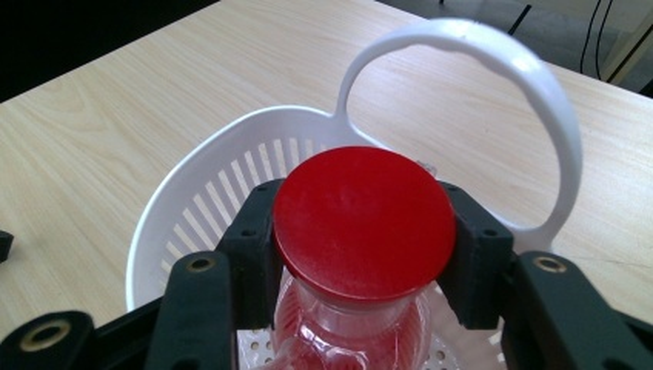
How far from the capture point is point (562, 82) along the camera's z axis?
32.2 cm

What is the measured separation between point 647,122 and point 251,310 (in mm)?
372

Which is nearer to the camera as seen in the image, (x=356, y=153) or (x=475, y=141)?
(x=356, y=153)

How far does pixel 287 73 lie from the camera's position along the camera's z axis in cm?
34.0

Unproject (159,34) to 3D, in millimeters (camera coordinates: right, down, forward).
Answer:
(-196, -177, 392)

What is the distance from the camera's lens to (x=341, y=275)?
0.207ft

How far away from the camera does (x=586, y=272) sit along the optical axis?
0.210m

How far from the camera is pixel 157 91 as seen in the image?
0.328 meters

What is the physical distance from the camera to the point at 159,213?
128mm

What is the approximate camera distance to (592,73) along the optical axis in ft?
4.292

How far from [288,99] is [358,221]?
0.867ft

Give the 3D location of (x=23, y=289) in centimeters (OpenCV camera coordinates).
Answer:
(-19.2, 6.6, 21.1)

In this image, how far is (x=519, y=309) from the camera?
0.064m

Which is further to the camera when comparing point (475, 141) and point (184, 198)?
point (475, 141)

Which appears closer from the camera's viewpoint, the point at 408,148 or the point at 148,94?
the point at 408,148

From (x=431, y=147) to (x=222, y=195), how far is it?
0.595ft

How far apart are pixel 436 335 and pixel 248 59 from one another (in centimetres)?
31.3

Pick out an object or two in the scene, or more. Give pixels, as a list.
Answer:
- clear jar (350, 327)
